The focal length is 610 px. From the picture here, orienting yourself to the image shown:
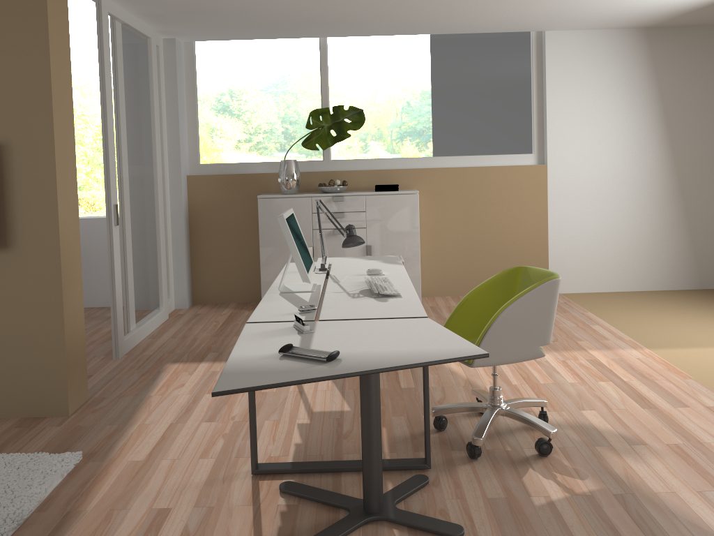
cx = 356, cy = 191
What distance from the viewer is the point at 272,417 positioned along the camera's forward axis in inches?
133

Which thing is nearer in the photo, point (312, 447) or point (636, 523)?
point (636, 523)

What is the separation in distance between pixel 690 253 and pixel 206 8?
204 inches

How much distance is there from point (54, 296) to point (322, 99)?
3436 millimetres

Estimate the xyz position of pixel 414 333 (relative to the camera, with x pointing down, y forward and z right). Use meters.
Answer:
(0.56, 2.45, 0.23)

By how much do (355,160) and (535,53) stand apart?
211 cm

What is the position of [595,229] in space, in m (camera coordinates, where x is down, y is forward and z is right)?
(0.38, 6.19, 2.41)

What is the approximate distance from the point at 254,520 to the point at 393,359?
92 cm

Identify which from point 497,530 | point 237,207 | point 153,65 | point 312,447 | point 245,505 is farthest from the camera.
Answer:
point 237,207

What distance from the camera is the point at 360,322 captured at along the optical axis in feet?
8.68

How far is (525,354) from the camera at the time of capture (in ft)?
9.50

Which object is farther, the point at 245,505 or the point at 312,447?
the point at 312,447

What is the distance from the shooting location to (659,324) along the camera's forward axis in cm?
499

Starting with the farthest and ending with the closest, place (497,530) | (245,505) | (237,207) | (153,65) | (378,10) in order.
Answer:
(237,207) > (153,65) > (378,10) > (245,505) > (497,530)

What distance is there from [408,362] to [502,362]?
3.08ft

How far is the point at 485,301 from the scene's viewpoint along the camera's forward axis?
3189 millimetres

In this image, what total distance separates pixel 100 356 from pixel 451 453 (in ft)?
9.47

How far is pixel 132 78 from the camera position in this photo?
498cm

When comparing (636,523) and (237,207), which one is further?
(237,207)

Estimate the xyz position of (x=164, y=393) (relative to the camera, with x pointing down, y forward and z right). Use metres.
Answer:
(1.24, 3.76, -1.18)

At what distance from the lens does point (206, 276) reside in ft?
20.3

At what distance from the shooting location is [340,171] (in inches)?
242

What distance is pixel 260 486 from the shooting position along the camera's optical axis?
104 inches
